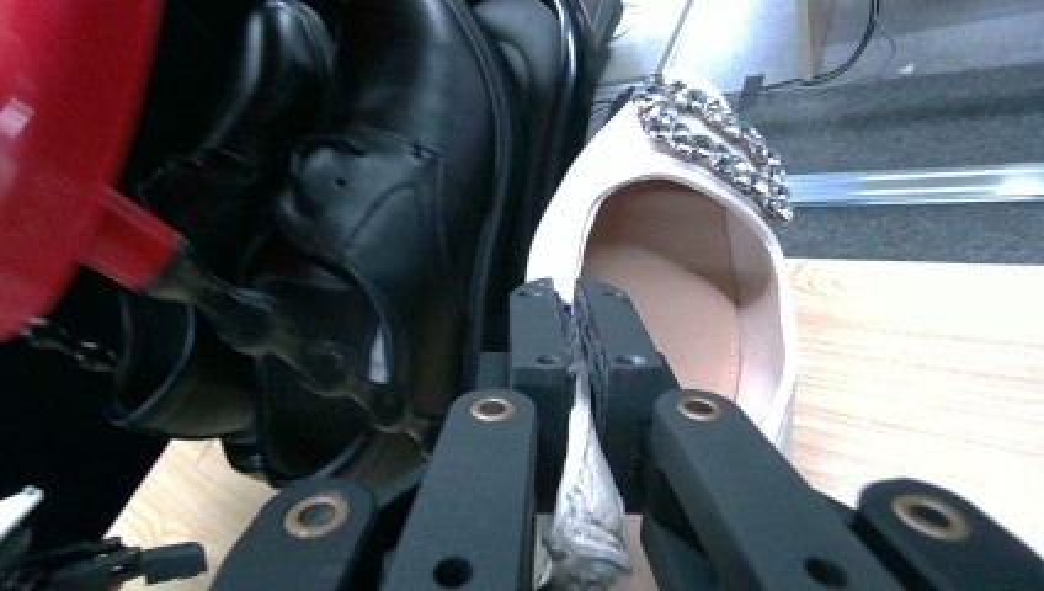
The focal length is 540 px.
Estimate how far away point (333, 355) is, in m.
0.155
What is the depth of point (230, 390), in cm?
29.0
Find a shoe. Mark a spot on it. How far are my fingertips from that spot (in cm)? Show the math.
Where the fingertips would meet: pixel (562, 336), depth ≈ 11.2 cm
Shoe: pixel (375, 259), depth ≈ 20.6 cm
Ahead = object depth − fingertip depth = 20.6 − 11.2 = 9.4 cm
Right of the fingertips ≈ -6.4 cm
Down from the fingertips ≈ -2.2 cm
Total distance = √(ahead² + right² + down²) = √(9.4² + (-6.4)² + (-2.2)²) = 11.6 cm
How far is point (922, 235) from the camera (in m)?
0.999
